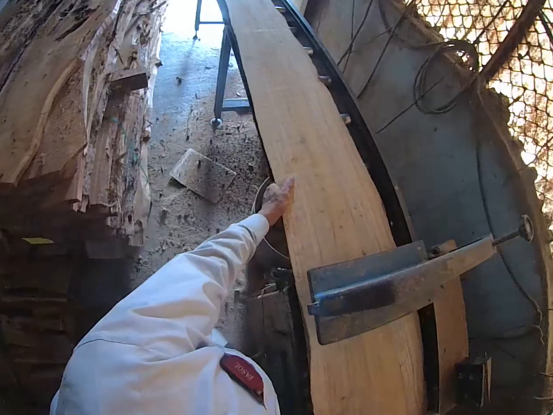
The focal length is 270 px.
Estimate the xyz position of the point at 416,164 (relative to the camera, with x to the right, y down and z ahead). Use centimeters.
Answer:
(75.5, -21.8, 128.7)

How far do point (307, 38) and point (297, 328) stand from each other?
1.239 metres

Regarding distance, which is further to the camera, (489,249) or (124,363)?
(489,249)

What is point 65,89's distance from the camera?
1.795ft

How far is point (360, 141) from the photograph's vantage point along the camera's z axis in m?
0.881

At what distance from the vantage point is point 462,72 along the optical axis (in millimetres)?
890

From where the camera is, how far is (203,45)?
7.872 feet

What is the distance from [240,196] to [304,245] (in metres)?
1.129

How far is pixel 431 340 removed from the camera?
663 mm

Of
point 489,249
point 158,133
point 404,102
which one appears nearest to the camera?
point 489,249

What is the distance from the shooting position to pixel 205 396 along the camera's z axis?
189mm

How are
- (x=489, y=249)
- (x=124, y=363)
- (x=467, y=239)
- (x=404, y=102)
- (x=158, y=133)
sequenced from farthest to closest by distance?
(x=158, y=133) → (x=404, y=102) → (x=467, y=239) → (x=489, y=249) → (x=124, y=363)

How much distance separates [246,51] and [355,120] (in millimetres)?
489

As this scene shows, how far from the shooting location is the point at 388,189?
0.832 m

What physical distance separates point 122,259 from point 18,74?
1.175 m

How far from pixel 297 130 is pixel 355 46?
118.2cm

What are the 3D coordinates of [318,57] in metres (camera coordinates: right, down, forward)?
(0.213, -0.658, 1.069)

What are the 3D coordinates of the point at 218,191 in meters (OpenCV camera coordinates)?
(-0.367, -0.101, 1.700)

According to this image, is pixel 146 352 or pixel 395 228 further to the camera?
pixel 395 228

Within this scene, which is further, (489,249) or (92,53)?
(92,53)

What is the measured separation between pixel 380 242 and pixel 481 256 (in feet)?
1.018

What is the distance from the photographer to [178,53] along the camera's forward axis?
2.260 meters

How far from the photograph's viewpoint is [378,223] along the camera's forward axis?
0.770m
